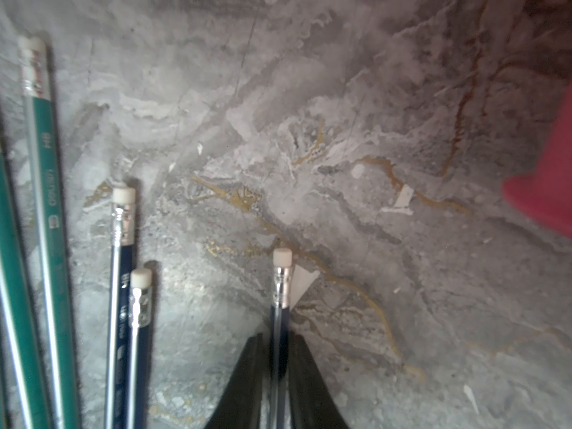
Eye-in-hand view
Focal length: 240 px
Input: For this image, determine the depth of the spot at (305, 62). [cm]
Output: Around 8.5 cm.
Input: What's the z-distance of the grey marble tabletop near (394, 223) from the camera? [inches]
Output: I'd say 3.7 in.
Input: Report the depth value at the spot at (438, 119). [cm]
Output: I'd estimate 8.9 cm.
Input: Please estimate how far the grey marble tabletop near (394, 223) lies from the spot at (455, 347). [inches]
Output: 2.2 in or so.
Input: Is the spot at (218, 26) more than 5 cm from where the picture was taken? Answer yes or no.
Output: Yes
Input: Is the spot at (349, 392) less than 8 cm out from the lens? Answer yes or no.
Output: No
